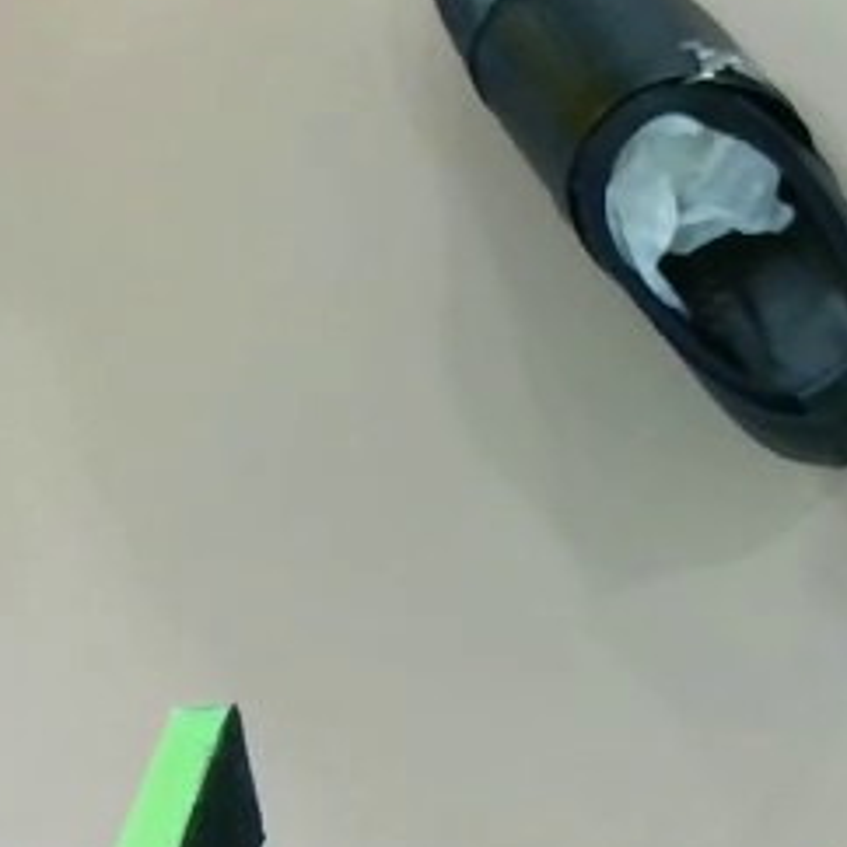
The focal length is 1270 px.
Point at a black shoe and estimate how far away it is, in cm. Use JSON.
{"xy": [586, 47], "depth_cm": 42.3}
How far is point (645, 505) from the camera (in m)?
0.472
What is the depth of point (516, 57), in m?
0.444
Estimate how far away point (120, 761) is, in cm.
52.1
